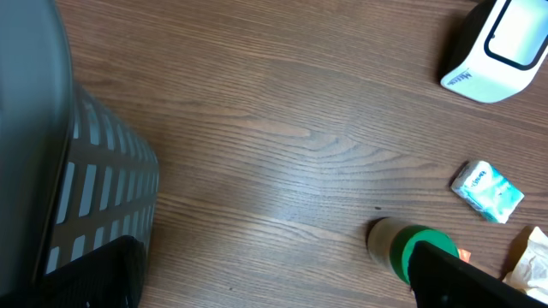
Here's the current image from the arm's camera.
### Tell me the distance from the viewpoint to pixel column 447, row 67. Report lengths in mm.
387mm.

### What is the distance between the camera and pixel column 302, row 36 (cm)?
Estimated at 38.3cm.

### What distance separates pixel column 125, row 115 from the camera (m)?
About 0.349m from the camera.

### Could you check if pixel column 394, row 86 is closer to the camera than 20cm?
no

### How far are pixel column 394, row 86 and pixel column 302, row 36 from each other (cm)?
~14.7cm

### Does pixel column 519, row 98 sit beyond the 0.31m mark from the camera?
yes

